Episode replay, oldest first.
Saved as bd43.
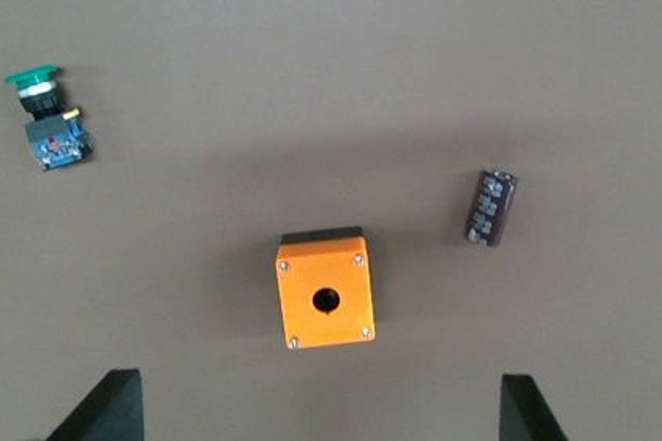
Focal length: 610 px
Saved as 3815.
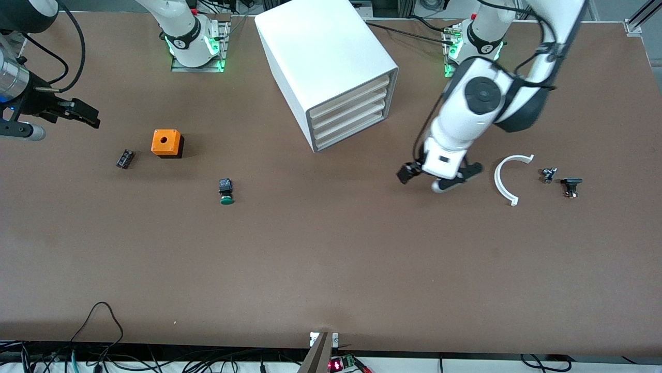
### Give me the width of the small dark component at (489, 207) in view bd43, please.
~3.2 cm

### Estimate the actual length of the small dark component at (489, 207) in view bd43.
~6.5 cm

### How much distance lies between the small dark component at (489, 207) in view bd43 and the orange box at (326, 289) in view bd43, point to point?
~15.4 cm

